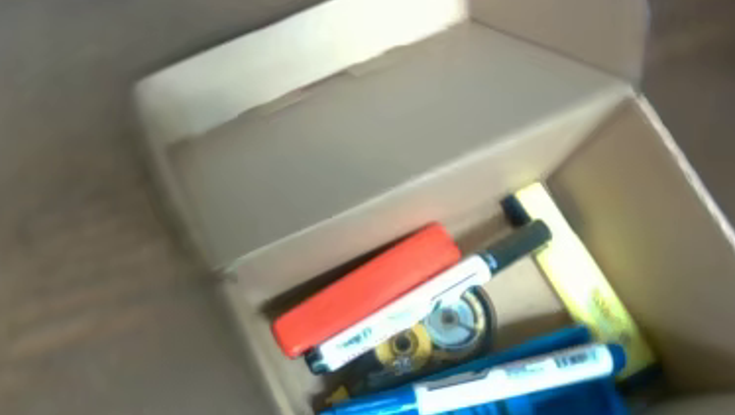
Which one is more in the foreground, the point at column 413, row 382 or the point at column 103, row 75?
the point at column 413, row 382
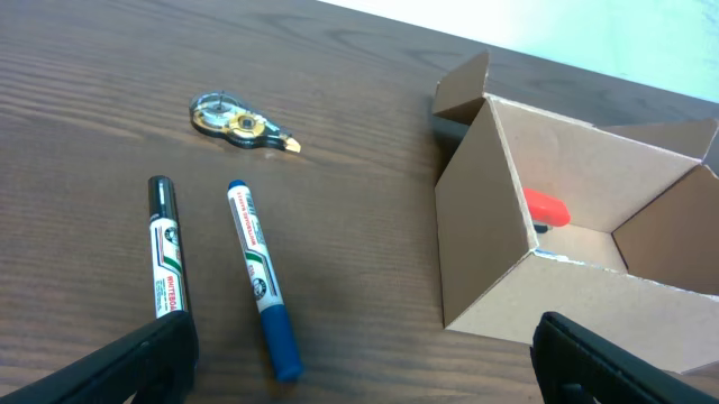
Which one is more in the foreground, the point at column 490, row 40 or the point at column 69, row 46?
the point at column 69, row 46
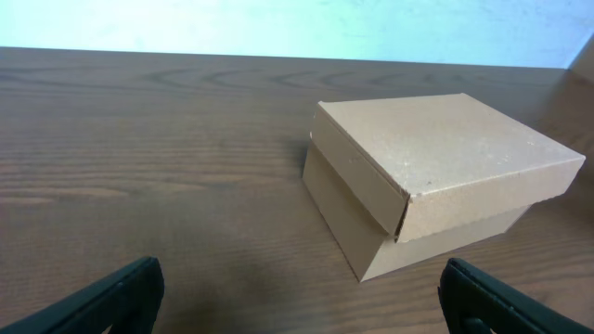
Which one is more in the foreground, the point at column 384, row 130 or the point at column 192, row 168?
the point at column 384, row 130
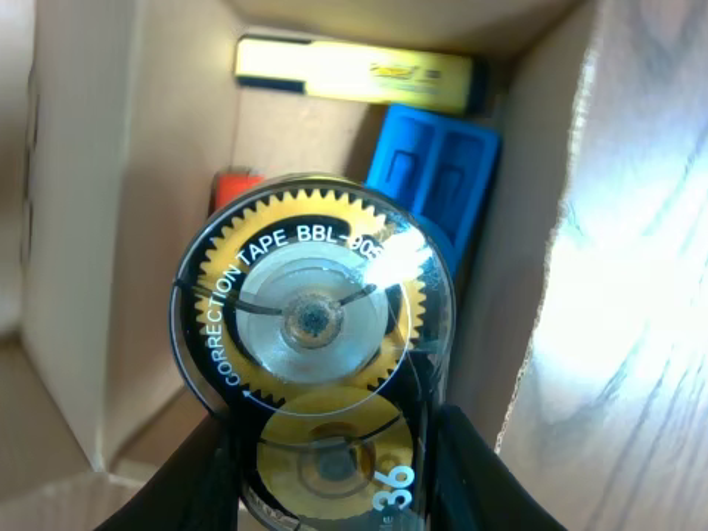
Which one is more in the foreground, the point at column 118, row 502 or the point at column 320, row 33?
the point at column 320, row 33
